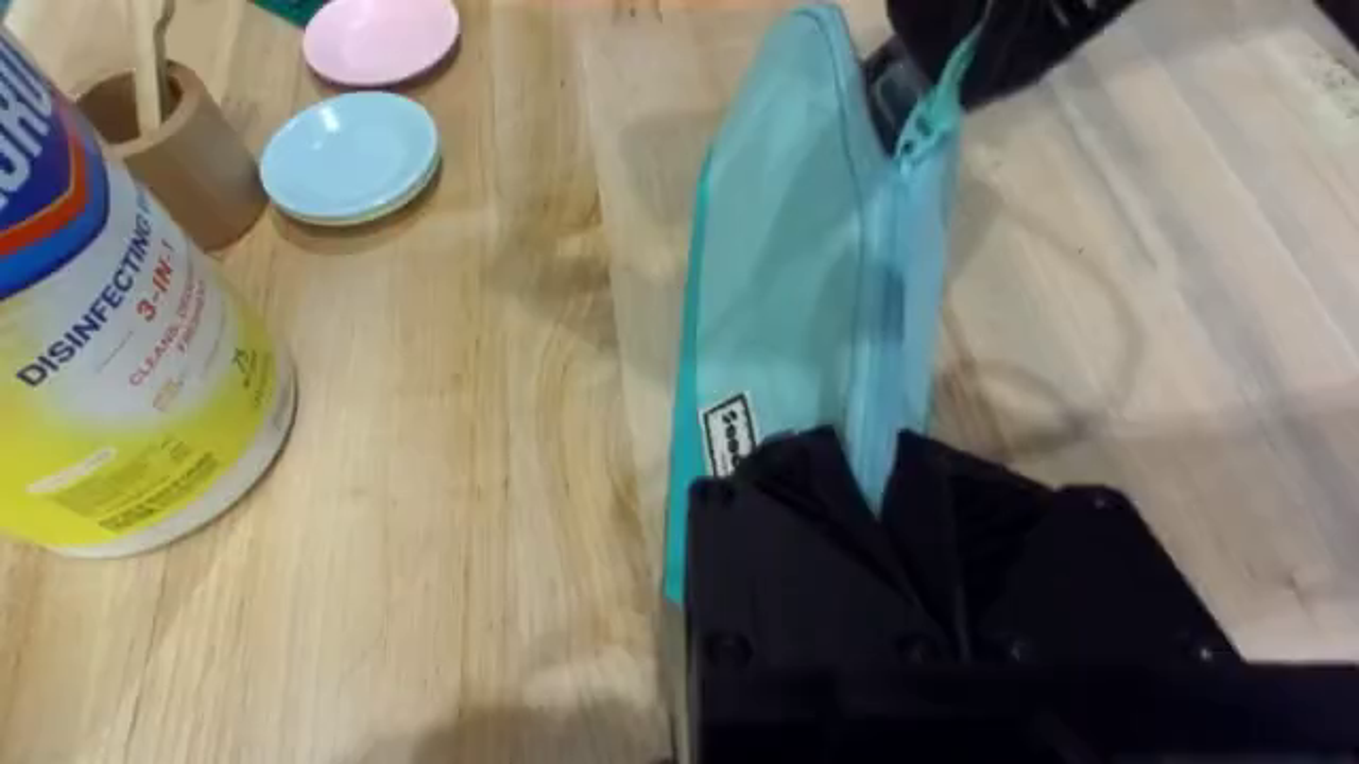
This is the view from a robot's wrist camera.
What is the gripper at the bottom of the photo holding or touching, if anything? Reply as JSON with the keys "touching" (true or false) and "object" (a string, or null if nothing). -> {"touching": true, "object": "teal zippered pouch"}
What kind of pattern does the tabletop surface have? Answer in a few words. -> Light wood grain
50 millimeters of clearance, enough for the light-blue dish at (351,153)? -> No
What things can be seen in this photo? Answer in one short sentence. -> A tub of disinfecting wipes, a wooden cup with a utensil in it, a pink dish, a light-blue dish, a teal zippered pouch and black gripper parts are on or above a wooden table.
